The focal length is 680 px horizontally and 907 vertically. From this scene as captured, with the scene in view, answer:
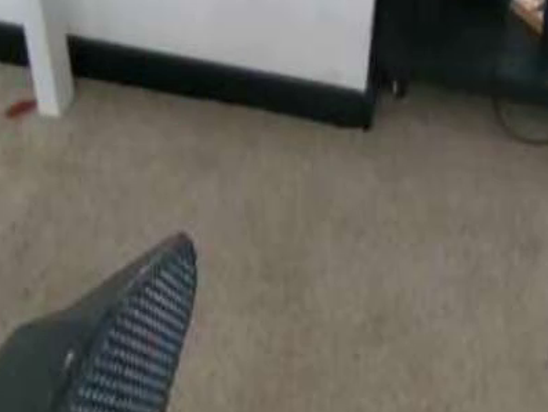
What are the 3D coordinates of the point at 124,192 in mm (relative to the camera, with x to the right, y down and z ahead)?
(-180, -12, 897)

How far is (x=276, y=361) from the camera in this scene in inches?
28.68

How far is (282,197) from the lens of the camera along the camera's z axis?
35.49 inches

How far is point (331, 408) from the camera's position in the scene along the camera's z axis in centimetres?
69.0

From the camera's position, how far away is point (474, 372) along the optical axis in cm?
72.0

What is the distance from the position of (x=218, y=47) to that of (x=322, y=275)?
0.327 m

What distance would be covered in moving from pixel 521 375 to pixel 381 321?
0.165m

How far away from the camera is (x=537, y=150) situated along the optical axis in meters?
0.994

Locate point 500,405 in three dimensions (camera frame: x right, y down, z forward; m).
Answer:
(0.244, 0.163, 0.690)

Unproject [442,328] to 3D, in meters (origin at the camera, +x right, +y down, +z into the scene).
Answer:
(0.198, 0.109, 0.761)

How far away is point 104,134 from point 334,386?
44.9 centimetres

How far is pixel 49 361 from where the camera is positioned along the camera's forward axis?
9.3cm

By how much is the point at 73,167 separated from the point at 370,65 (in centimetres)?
41.3

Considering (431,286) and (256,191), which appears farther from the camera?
(256,191)

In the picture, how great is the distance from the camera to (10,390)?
0.091 meters

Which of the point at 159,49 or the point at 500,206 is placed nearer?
the point at 500,206

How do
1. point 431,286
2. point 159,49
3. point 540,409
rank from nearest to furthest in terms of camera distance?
point 540,409
point 431,286
point 159,49

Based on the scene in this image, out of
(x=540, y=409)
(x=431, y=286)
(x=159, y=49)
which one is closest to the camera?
(x=540, y=409)

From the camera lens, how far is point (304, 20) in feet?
3.104

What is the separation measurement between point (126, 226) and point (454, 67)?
50.2cm

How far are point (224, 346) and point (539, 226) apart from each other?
17.64 inches

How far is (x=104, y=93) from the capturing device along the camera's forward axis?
103.5 centimetres
